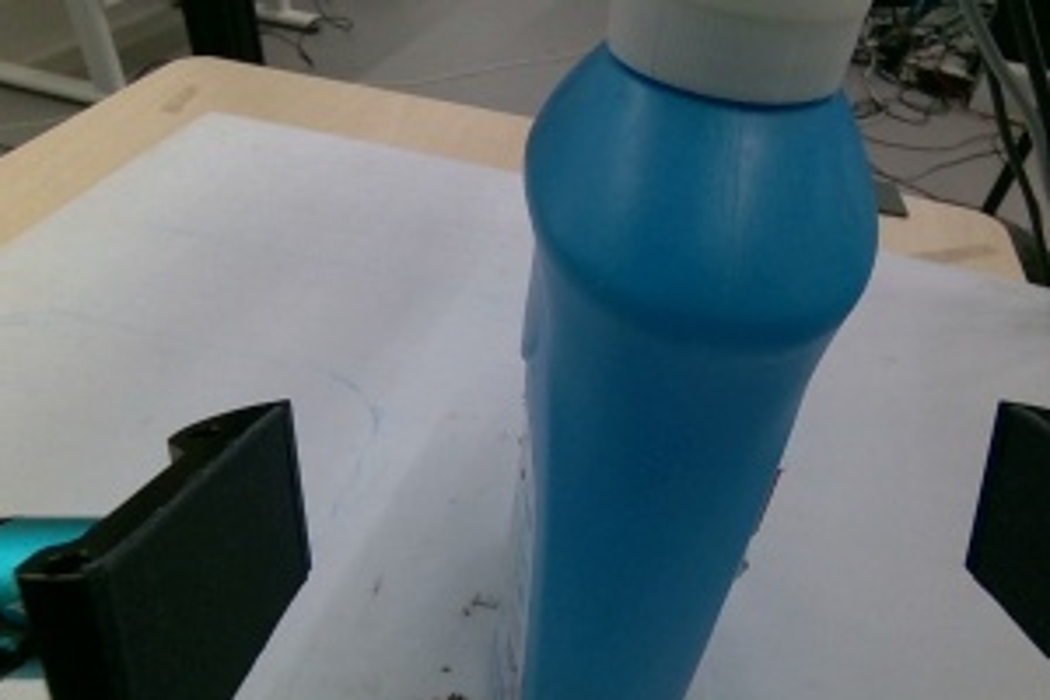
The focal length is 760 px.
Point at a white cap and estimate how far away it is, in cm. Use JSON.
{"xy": [747, 50], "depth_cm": 9.1}
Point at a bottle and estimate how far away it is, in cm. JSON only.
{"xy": [698, 169], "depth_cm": 9.8}
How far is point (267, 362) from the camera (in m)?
0.308
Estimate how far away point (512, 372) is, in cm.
32.3
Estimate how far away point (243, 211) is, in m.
0.384
